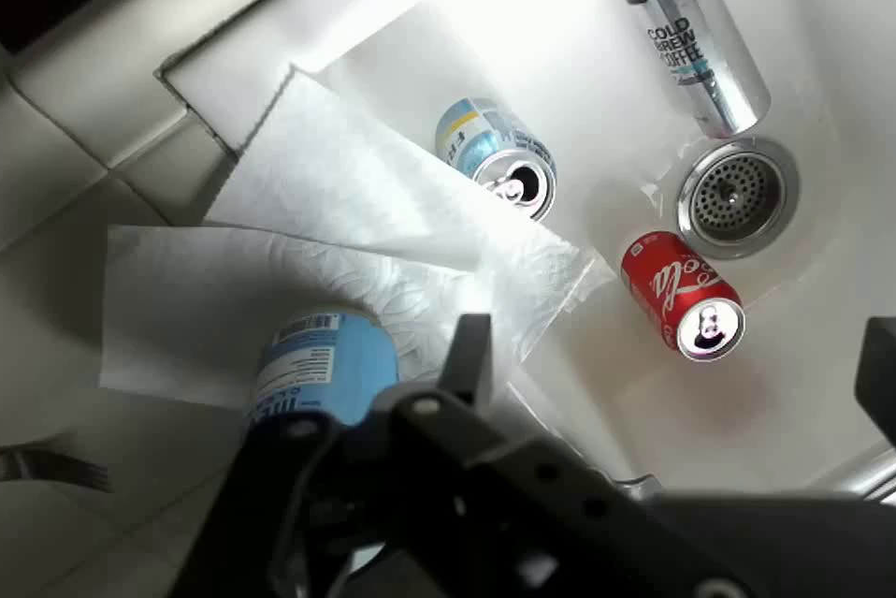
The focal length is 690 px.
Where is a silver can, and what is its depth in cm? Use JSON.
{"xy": [691, 36], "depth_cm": 49.3}
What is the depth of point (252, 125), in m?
0.31
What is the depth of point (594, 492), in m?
0.09
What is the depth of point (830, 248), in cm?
65.2
